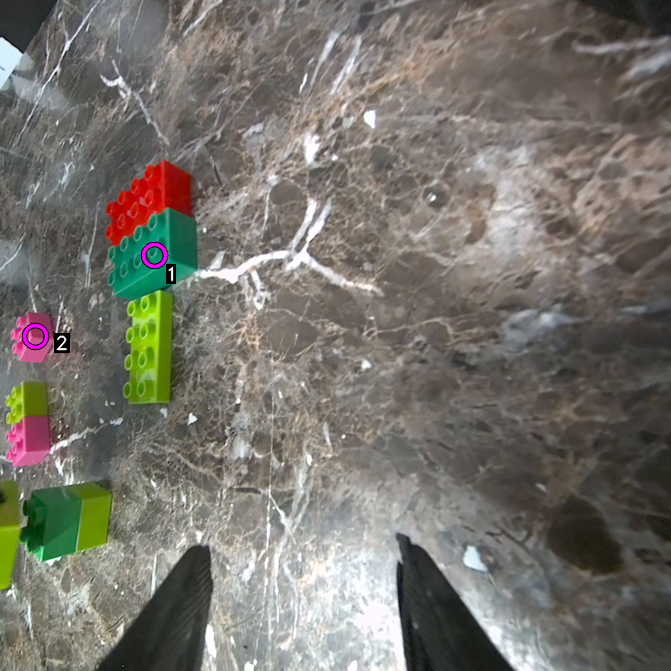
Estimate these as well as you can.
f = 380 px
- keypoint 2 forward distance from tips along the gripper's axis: 25 cm.
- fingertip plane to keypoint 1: 15 cm.
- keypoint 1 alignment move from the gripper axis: 8 cm to the left, then 4 cm up.
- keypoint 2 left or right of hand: Left.
